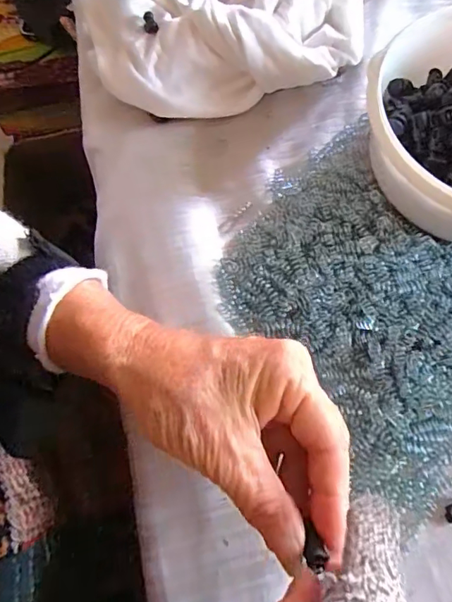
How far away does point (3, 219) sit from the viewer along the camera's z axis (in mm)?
288

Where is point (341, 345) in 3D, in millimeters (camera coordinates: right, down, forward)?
(73, 26, 305)

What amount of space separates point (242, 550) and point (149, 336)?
0.445ft

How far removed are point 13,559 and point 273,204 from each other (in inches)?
9.99

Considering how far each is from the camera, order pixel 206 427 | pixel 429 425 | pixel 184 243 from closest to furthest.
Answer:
pixel 206 427 → pixel 429 425 → pixel 184 243

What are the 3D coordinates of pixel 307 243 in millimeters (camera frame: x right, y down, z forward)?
(55, -39, 315)

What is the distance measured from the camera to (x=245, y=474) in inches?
8.61

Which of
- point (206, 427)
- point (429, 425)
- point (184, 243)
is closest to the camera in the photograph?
point (206, 427)

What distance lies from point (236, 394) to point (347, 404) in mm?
111

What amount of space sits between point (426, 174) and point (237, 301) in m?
0.142

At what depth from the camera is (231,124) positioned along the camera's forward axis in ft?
1.170

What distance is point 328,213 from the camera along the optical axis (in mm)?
322

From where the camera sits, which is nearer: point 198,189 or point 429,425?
point 429,425

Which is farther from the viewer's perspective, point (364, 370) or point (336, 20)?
point (336, 20)

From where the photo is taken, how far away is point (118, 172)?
13.78 inches

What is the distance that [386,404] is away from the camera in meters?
0.296

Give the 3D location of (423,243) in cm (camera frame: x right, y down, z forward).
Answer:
(13.1, -3.9, 30.5)

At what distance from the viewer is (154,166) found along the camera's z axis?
34.8 centimetres

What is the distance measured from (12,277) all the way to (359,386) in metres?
0.207

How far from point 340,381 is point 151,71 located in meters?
0.254

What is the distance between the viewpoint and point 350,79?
365mm

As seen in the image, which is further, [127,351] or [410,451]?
[410,451]

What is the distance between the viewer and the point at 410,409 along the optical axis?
29.3 centimetres
